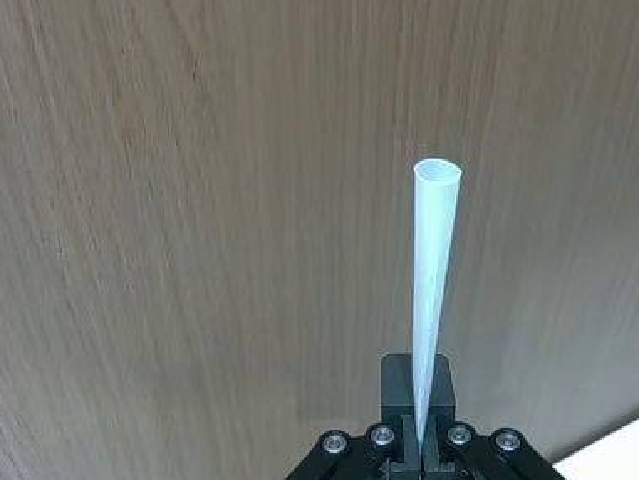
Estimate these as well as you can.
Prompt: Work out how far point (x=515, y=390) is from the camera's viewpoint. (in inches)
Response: 13.5in

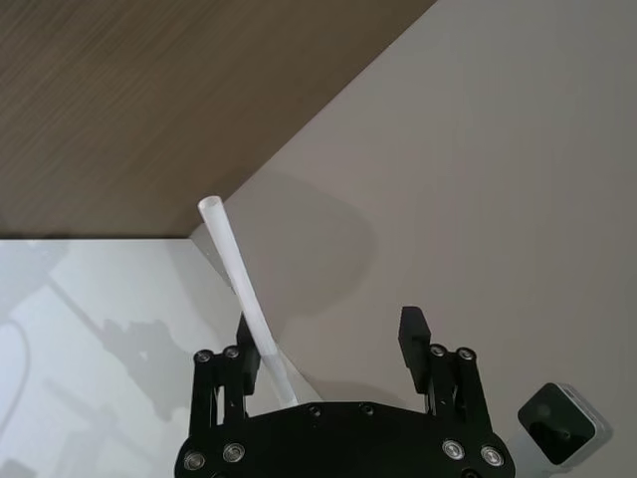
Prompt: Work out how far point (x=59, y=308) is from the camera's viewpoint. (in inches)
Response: 14.0in

